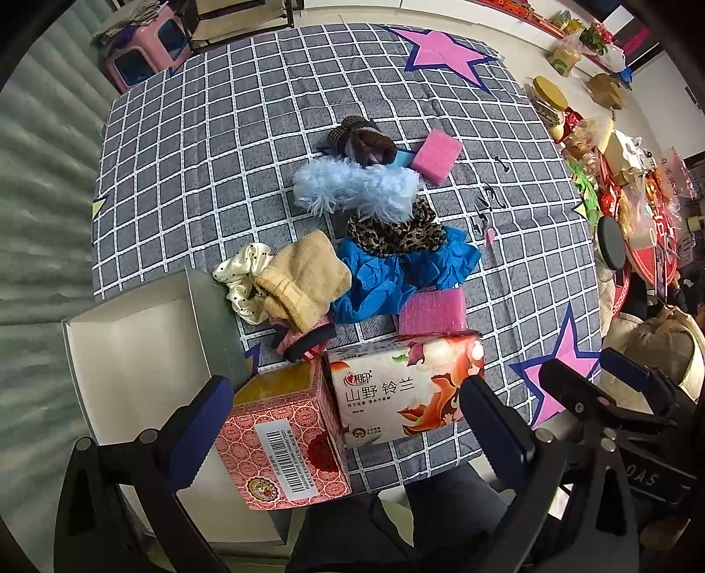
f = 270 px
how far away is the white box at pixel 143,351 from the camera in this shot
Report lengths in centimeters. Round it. It's about 27 centimeters away.
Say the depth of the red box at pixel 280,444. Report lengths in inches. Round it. 6 inches.
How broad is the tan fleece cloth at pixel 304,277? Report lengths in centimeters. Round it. Best guess: 8 centimeters.
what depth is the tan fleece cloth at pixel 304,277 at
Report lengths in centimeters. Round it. I'd estimate 23 centimeters.
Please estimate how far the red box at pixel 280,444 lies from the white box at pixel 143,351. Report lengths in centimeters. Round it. approx 26 centimeters
